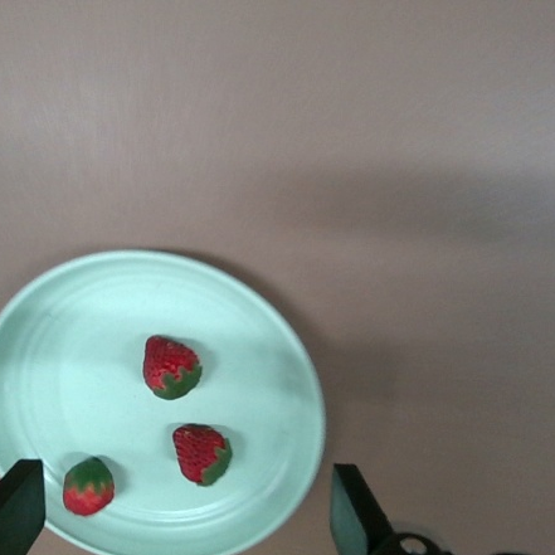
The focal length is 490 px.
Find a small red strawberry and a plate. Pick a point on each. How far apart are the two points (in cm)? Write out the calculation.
Small red strawberry: at (87, 481), depth ~ 29.1 cm
Plate: at (62, 395), depth ~ 29.9 cm
Offset across the image ~ 5.3 cm
Depth offset = 29.9 - 29.1 = 0.8 cm
Straight-line distance = sqrt(offset across the image**2 + depth offset**2) = sqrt(5.3**2 + 0.8**2) = 5.4 cm
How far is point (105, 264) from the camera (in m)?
0.261
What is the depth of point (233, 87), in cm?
24.4
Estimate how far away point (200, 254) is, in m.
0.270
